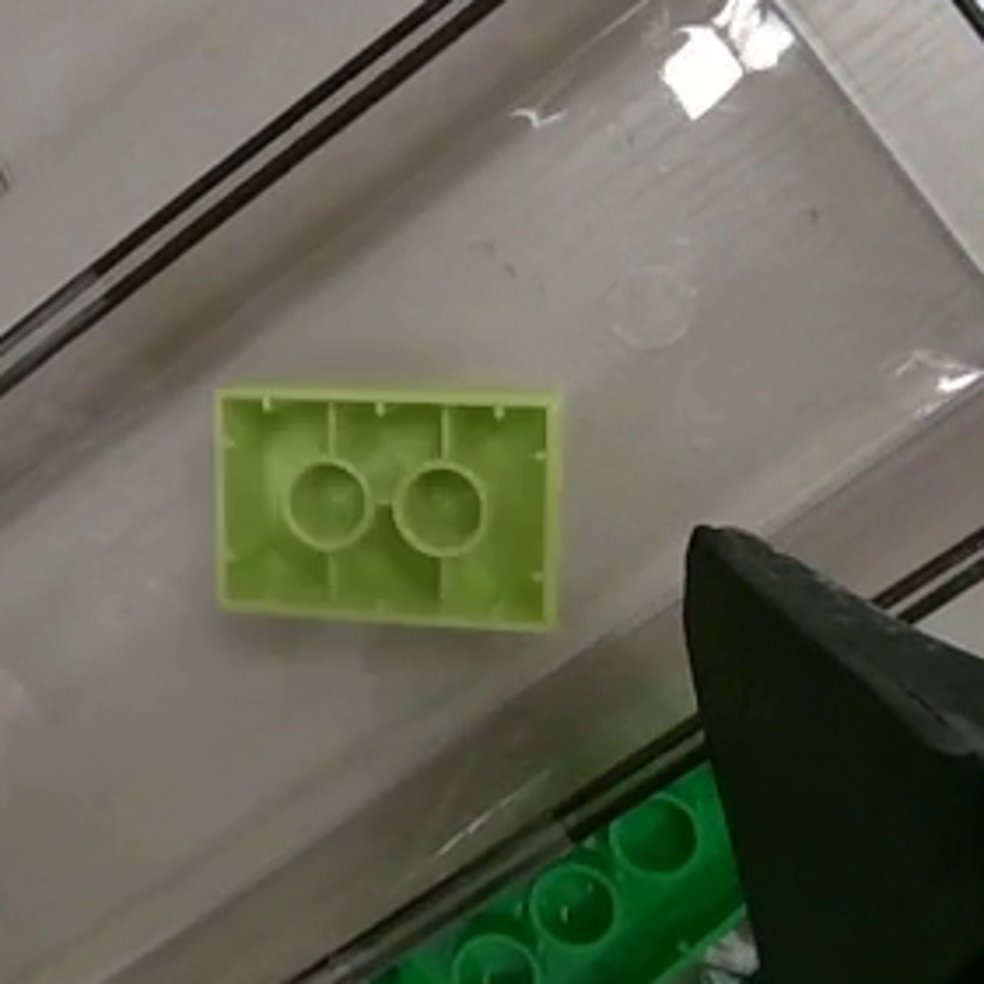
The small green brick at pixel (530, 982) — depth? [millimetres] 201 millimetres
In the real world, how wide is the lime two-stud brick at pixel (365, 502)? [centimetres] 3.1 centimetres
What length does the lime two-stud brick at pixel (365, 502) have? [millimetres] 47 millimetres
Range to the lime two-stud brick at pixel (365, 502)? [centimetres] 18.6 centimetres
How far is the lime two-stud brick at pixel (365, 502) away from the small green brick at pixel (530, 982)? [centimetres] 7.7 centimetres
